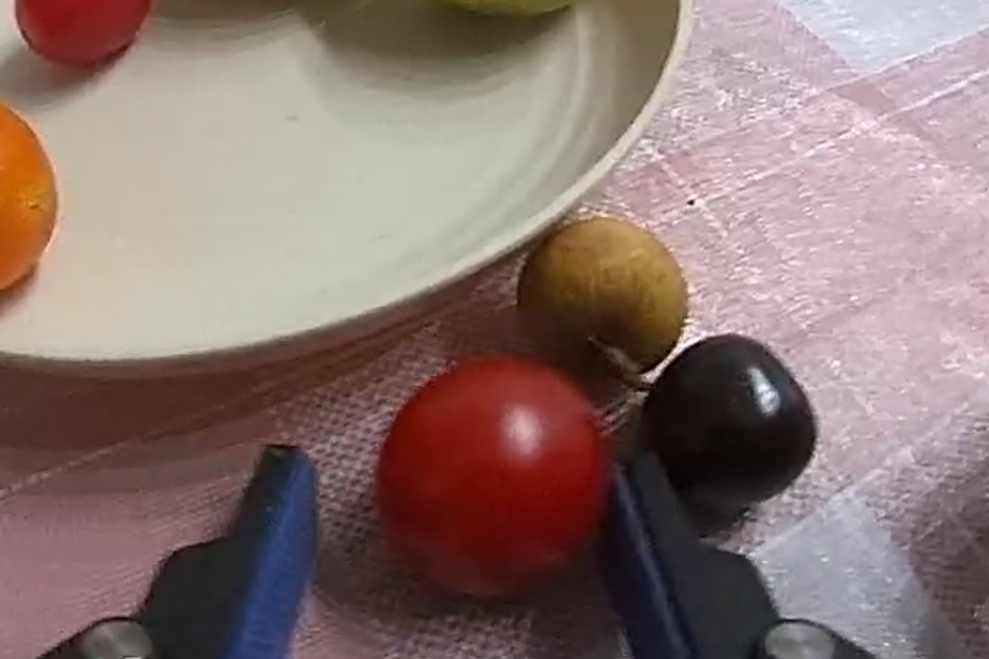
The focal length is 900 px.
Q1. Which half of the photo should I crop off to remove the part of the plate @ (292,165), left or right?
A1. left

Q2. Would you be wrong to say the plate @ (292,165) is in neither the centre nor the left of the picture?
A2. yes

